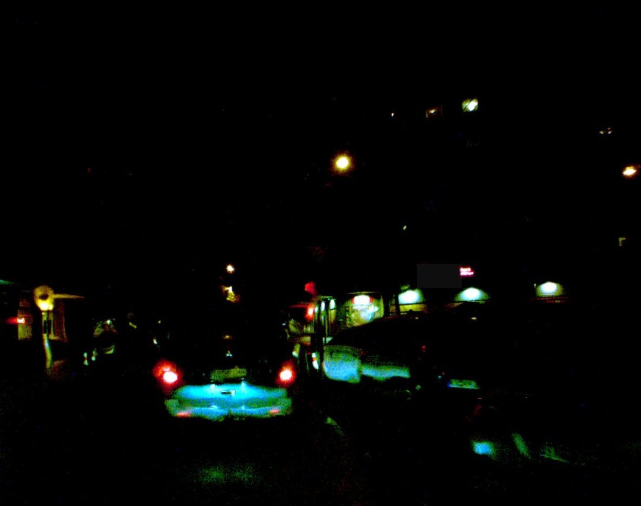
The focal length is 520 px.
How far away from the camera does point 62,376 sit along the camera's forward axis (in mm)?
15524

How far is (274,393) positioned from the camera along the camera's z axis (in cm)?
683

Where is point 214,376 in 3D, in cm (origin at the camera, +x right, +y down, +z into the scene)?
(-141, 162, 673)

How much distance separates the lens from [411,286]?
132ft

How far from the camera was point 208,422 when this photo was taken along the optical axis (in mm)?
6621

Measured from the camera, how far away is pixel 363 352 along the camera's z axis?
370 inches

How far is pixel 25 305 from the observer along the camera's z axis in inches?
720

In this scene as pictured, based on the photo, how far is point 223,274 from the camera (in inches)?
271

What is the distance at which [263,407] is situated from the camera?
6.72 m

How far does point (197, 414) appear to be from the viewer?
6574 mm

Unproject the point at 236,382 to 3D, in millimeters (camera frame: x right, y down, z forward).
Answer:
(-1108, 1704, 6766)
